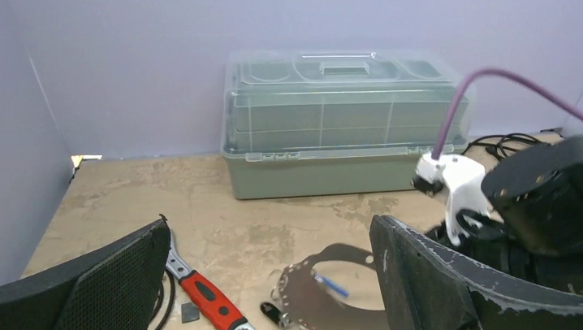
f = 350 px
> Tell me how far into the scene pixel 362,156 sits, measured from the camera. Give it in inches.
It's 22.4 inches away.
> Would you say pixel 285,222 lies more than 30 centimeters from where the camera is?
yes
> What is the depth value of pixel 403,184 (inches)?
Estimated at 25.6 inches.
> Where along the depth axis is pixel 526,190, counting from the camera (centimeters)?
Its depth is about 21.4 centimeters.
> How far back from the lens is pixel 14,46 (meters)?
It's about 0.570 meters away.
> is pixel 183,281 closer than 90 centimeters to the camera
yes
